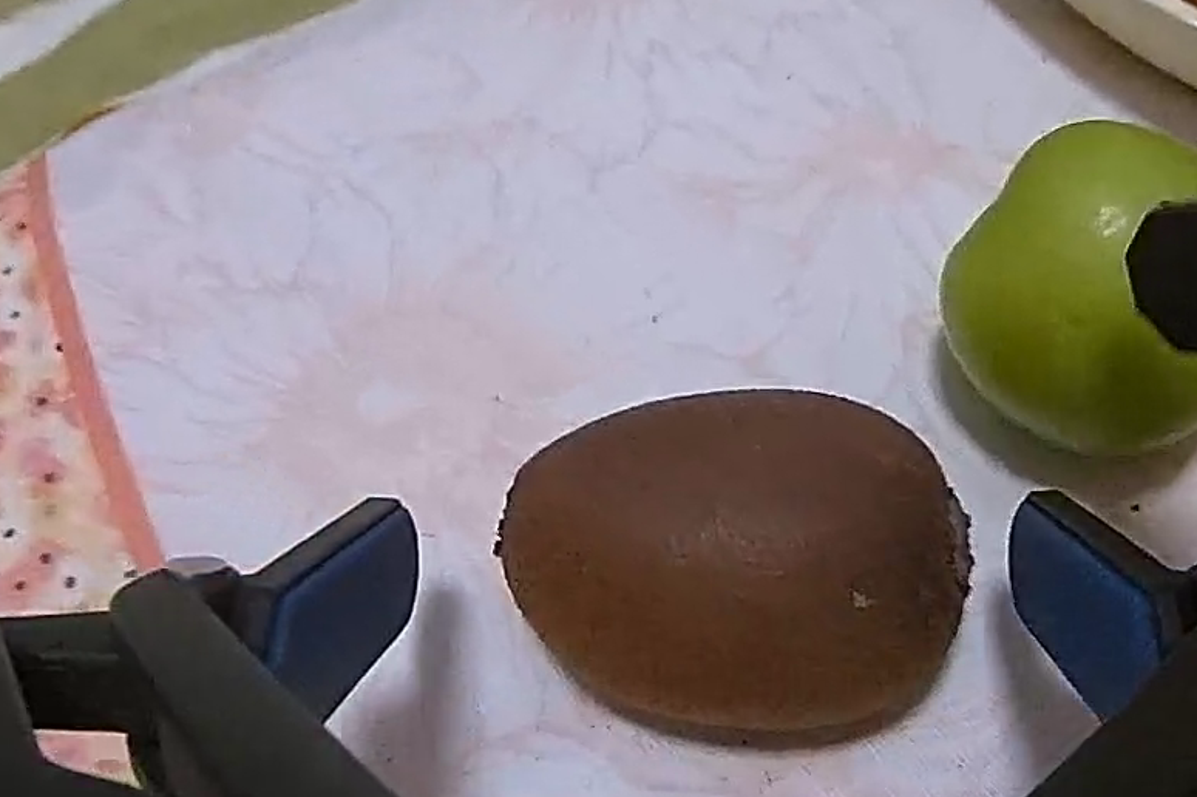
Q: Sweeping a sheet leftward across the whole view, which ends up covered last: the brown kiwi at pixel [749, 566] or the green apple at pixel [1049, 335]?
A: the brown kiwi
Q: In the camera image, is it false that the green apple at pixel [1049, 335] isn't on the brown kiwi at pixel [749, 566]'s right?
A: yes
